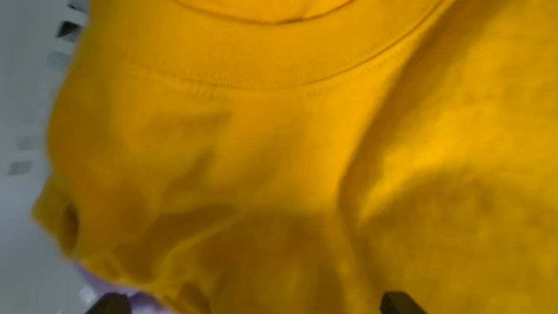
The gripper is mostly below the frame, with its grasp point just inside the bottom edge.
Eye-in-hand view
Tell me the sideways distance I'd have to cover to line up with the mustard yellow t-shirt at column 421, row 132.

right: 0.056 m

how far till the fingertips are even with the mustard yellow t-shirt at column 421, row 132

approximately 0.033 m

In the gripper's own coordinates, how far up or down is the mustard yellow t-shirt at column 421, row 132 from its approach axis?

up: 0.036 m

